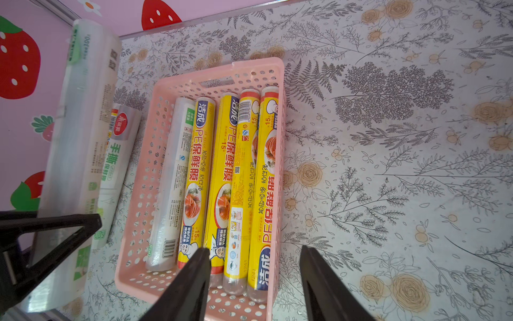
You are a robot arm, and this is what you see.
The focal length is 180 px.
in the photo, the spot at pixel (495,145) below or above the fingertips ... Above
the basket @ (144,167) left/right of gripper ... Left
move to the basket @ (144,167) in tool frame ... Left: 0.203 m, down: 0.075 m, forward: 0.226 m
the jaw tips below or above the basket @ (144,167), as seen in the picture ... Below
